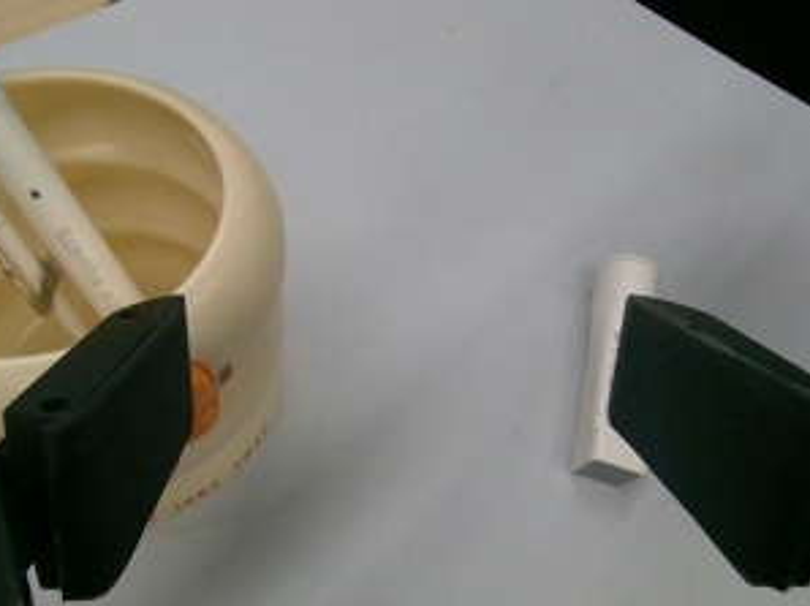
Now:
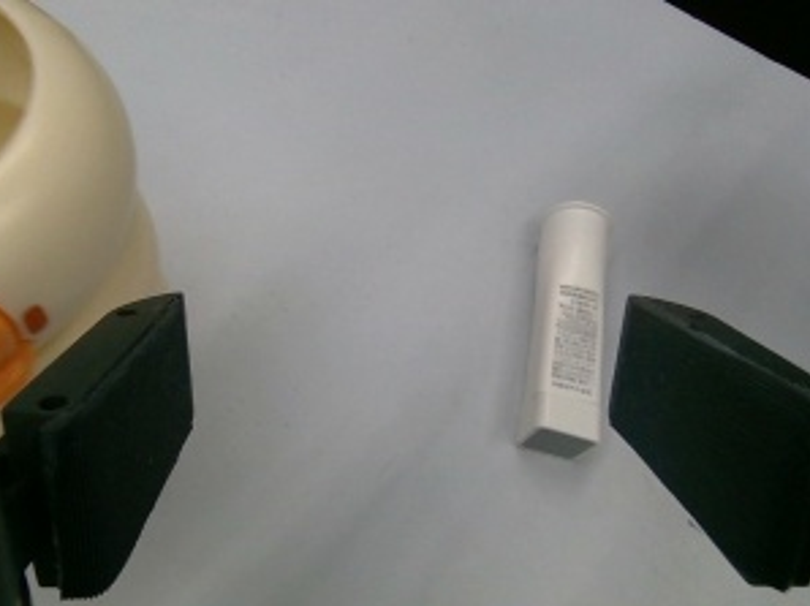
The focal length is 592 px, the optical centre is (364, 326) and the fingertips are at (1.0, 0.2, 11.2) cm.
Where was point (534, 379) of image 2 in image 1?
[588, 415]
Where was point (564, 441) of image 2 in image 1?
[613, 472]
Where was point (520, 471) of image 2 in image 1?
[573, 496]
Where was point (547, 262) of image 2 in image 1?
[601, 309]
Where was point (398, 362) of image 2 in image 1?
[466, 395]
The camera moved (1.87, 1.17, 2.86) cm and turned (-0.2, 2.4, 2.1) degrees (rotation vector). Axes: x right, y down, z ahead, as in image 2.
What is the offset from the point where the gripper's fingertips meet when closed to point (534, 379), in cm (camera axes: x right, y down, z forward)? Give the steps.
In image 1: (588, 415)
Lens distortion: small
With the camera's turn undone = (588, 415) rotated by (0.2, -2.4, -2.1) degrees = (563, 404)
Disparity in x = 563 − 534 = 29 px
Pixels from centre = 563 − 364 = 199 px
Depth = (focal length × move right − pixels from centre × move ahead) / disparity = (592 × 1.87 − 199 × 2.86) / 29 = (1107.04 − 569.14) / 29 = 537.9 / 29 = 18.5 cm
Right of the camera = (x − centre x) × depth / focal length = (534 − 364) × 18.5 / 592 = 5.3 cm
Down from the camera = (y − centre y) × depth / focal length = (379 − 326) × 18.5 / 592 = 1.7 cm
Offset = (right, down, depth) − fingertips = (5.3, 1.7, 18.5) − (1.0, 0.2, 11.2) = (4.3, 1.5, 7.3) cm
Between the fingers? no
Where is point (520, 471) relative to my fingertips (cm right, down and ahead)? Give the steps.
In image 1: (573, 496)
Lens distortion: small
With the camera's turn undone = (573, 496) rotated by (0.2, -2.4, -2.1) degrees = (551, 484)
Disparity in x = 551 − 520 = 31 px
Pixels from centre = 551 − 364 = 187 px
Depth = (focal length × move right − pixels from centre × move ahead) / disparity = (592 × 1.87 − 187 × 2.86) / 31 = (1107.04 − 534.82) / 31 = 572.22 / 31 = 18.5 cm
Right of the camera = (x − centre x) × depth / focal length = (520 − 364) × 18.5 / 592 = 4.9 cm
Down from the camera = (y − centre y) × depth / focal length = (471 − 326) × 18.5 / 592 = 4.5 cm
Offset = (right, down, depth) − fingertips = (4.9, 4.5, 18.5) − (1.0, 0.2, 11.2) = (3.9, 4.3, 7.3) cm
Between the fingers? no
